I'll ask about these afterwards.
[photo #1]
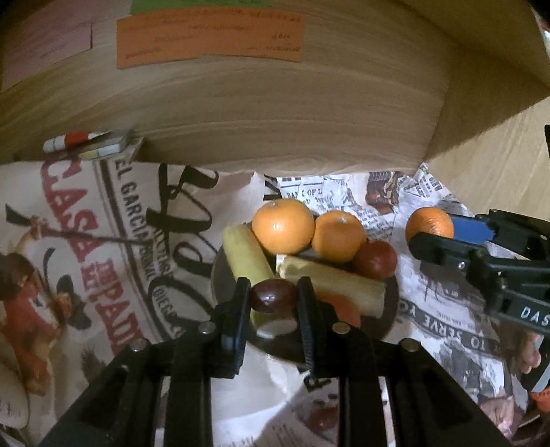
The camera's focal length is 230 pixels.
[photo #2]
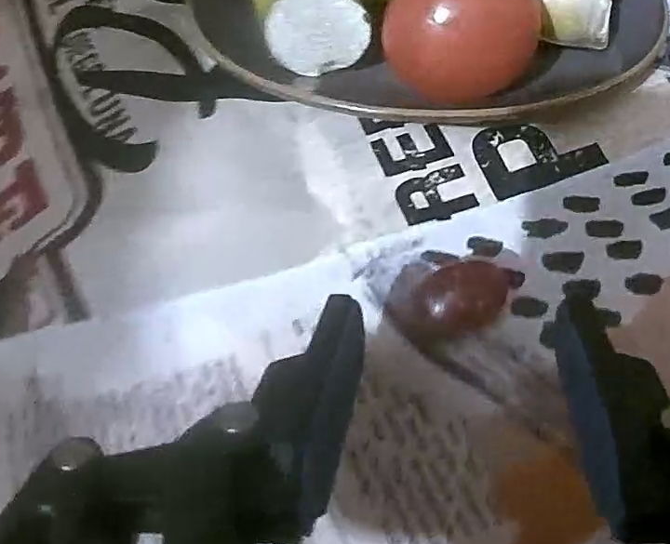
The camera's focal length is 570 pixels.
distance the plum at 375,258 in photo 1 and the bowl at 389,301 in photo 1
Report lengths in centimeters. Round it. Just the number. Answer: 5
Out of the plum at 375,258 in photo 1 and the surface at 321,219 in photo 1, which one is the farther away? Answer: surface at 321,219 in photo 1
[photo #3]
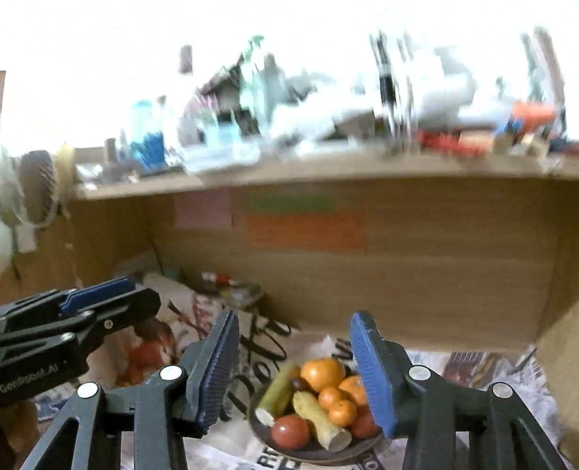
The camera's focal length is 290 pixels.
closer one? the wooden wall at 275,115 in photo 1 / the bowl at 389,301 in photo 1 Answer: bowl
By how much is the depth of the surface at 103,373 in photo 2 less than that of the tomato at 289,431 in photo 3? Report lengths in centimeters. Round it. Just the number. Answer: 14
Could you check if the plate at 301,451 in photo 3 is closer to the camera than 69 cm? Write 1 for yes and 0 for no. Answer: 1
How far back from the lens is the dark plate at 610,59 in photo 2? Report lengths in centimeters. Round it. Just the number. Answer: 17
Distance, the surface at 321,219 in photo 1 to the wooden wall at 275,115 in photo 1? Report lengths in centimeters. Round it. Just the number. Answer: 14
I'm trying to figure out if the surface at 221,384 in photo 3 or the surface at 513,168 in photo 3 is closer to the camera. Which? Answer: surface at 221,384 in photo 3
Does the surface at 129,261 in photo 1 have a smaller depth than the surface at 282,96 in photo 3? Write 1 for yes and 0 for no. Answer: 1
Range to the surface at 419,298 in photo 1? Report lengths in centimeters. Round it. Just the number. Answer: 23
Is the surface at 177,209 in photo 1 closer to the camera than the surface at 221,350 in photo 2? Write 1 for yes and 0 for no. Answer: 0
